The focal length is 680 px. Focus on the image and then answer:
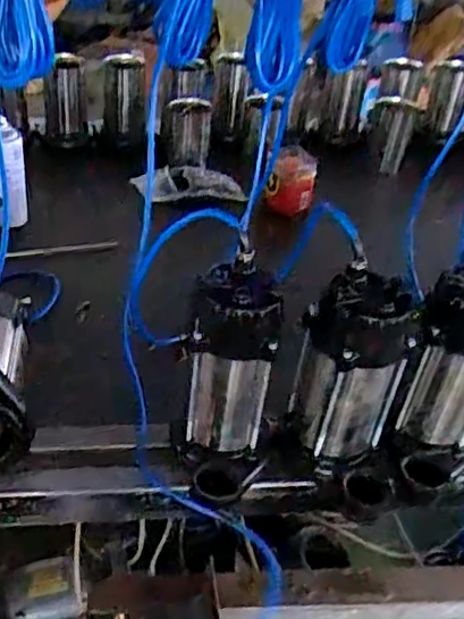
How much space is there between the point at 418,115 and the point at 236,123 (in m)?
0.408

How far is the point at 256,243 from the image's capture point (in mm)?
1388

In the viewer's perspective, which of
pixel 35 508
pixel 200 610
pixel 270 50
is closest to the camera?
pixel 200 610

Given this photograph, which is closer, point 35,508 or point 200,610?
point 200,610

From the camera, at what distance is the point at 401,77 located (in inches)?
62.50

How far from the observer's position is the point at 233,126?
1.487 metres

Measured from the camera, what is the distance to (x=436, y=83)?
158.6 centimetres

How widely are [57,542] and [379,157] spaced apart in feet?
3.742

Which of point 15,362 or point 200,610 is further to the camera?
point 15,362

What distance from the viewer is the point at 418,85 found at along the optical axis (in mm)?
1603

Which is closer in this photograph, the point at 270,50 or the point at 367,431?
the point at 367,431

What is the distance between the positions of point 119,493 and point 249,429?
0.160m

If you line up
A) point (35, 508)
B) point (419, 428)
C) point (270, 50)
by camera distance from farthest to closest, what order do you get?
point (270, 50)
point (419, 428)
point (35, 508)

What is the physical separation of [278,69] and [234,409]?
1.564 feet

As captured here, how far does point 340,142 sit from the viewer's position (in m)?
1.667

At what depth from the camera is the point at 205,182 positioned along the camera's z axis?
4.331ft

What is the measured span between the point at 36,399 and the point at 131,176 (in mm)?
587

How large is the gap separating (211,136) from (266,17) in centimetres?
61.4

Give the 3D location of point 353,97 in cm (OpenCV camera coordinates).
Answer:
(28.3, -50.2, 168.6)

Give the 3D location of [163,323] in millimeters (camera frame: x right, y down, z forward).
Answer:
(-106, 22, 1028)

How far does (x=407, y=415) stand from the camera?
31.23 inches

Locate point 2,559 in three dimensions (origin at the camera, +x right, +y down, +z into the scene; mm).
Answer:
(-504, 548, 1432)

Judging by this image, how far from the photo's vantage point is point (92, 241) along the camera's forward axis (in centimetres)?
115.5
